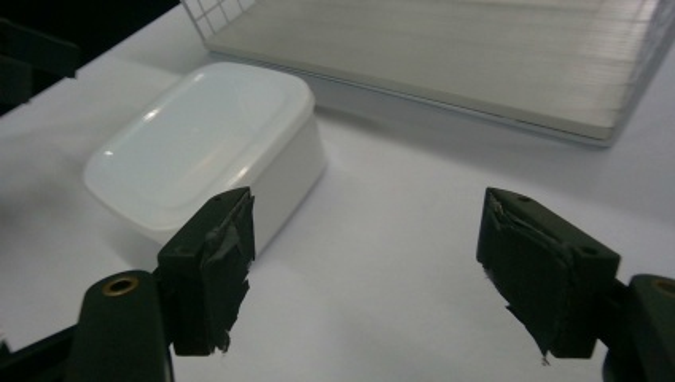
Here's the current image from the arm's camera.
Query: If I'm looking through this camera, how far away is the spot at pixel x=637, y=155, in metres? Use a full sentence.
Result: From the viewpoint of this photo, the spot at pixel x=637, y=155 is 0.202 metres away.
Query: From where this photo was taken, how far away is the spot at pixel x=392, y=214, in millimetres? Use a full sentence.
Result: The spot at pixel x=392, y=214 has a depth from the camera of 215 millimetres.
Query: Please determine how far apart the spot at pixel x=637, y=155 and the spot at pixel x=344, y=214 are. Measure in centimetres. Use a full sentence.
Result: The segment joining the spot at pixel x=637, y=155 and the spot at pixel x=344, y=214 has a length of 17.7 centimetres.
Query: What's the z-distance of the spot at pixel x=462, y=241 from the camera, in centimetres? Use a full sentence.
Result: The range from the camera to the spot at pixel x=462, y=241 is 19.5 centimetres.
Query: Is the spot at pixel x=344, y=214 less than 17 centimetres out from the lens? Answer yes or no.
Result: no
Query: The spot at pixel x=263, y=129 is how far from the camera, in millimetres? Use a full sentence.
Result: The range from the camera to the spot at pixel x=263, y=129 is 190 millimetres.
